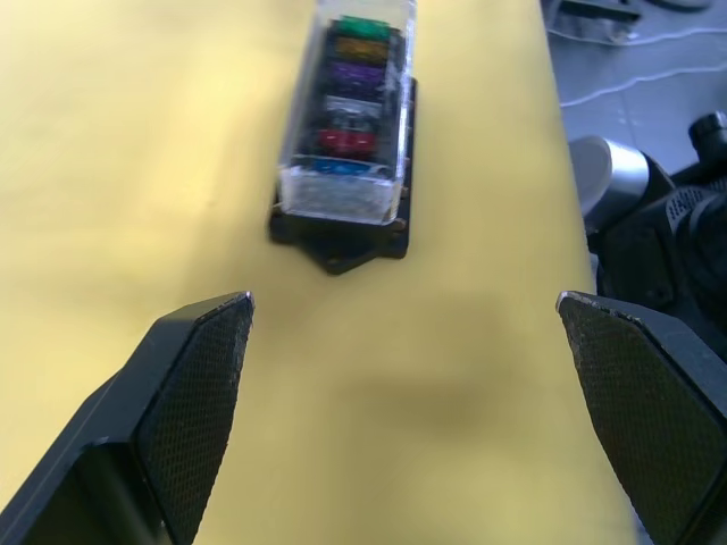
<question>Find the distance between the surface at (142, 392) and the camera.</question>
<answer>6.1 centimetres or so.</answer>
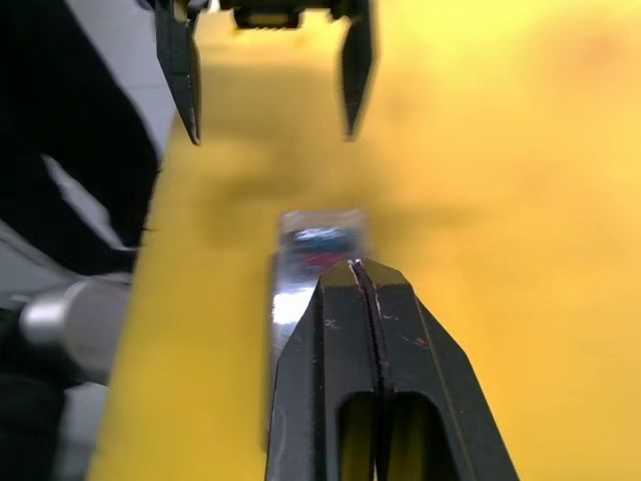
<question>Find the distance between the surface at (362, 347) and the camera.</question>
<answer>6.3 centimetres or so.</answer>
